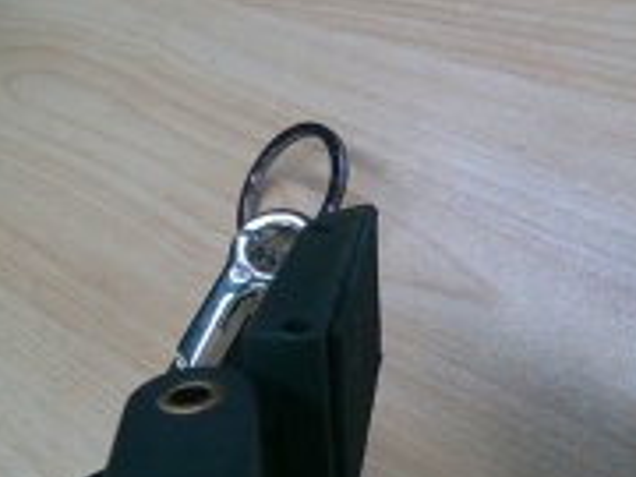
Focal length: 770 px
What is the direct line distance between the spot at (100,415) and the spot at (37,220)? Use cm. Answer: approx 5.7 cm
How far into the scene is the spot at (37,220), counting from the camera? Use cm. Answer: It's roughly 18.9 cm from the lens.
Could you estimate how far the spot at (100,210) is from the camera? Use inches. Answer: 7.2 in from the camera.
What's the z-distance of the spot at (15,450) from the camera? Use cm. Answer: 15.6 cm from the camera.
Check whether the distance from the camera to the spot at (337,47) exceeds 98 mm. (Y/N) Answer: Y.
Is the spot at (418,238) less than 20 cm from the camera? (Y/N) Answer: Y.
